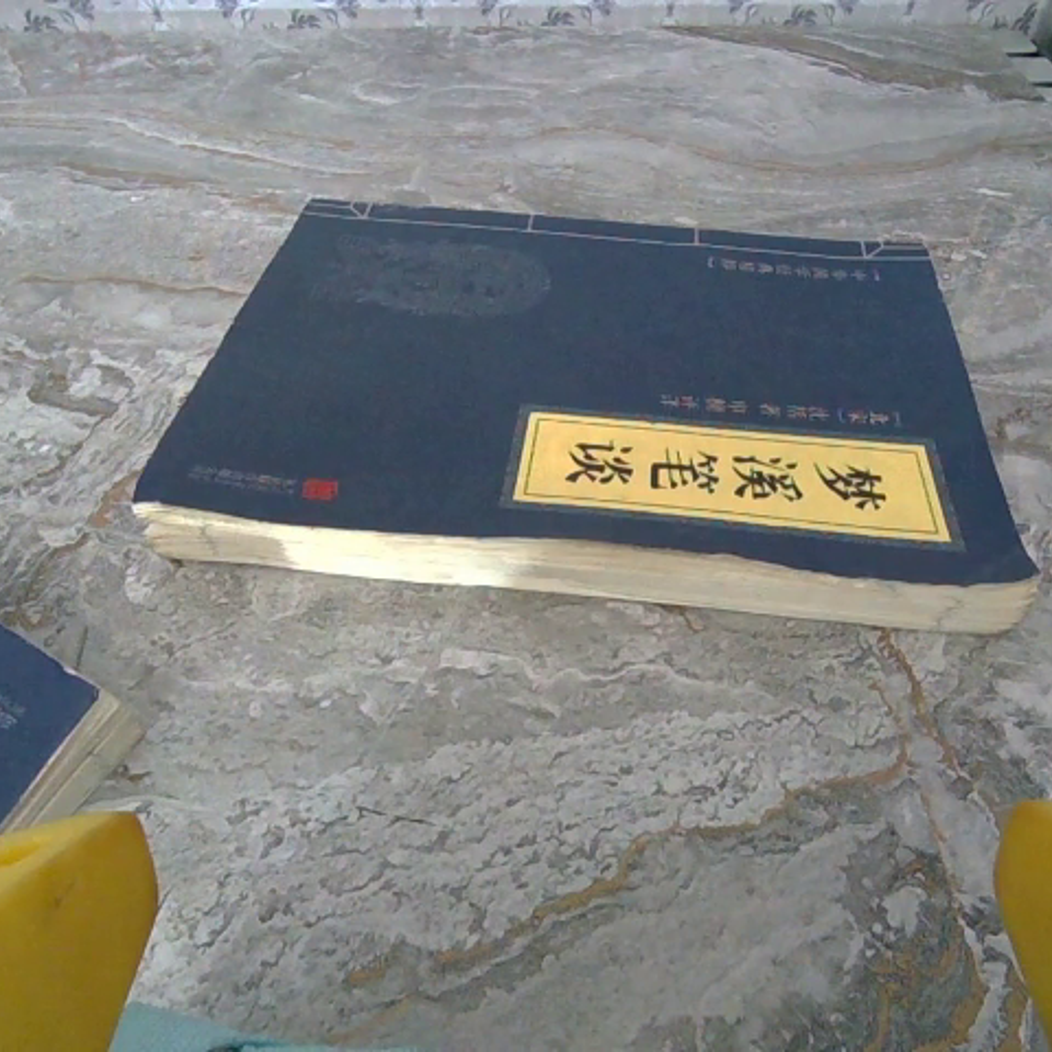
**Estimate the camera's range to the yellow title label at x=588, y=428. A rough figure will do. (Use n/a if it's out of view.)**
20 centimetres

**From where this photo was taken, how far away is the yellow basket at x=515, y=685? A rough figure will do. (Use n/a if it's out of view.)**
n/a

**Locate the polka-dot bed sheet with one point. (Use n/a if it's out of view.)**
n/a

